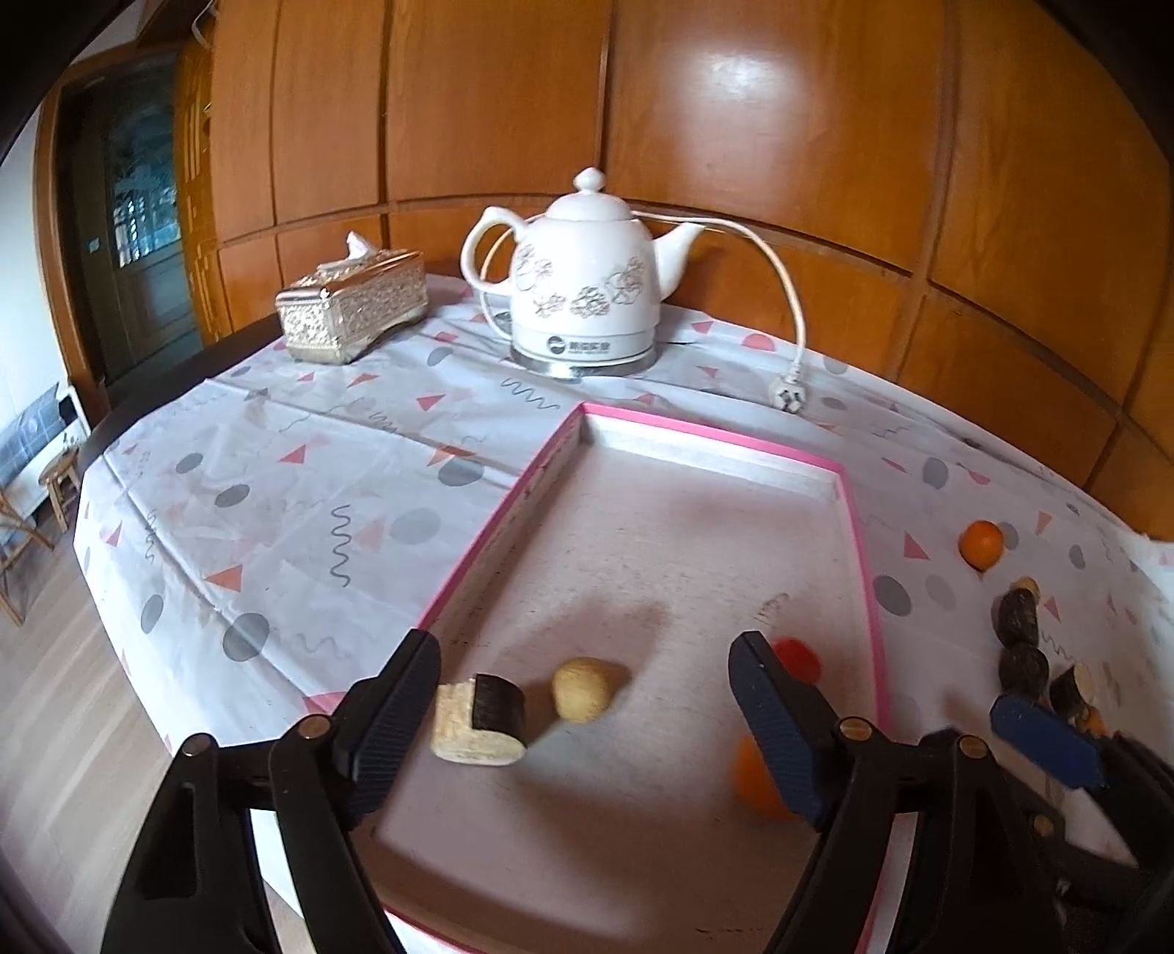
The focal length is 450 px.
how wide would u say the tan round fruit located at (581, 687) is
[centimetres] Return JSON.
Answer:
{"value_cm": 2.1}
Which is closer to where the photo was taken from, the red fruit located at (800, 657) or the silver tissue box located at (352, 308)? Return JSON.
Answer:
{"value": "red fruit"}
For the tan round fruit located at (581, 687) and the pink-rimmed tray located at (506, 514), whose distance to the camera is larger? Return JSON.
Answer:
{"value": "pink-rimmed tray"}
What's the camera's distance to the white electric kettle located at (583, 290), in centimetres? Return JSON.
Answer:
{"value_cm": 35.7}
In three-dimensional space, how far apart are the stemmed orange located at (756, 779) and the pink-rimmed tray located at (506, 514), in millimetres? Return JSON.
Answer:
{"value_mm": 168}
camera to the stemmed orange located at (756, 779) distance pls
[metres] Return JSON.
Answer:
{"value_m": 0.132}
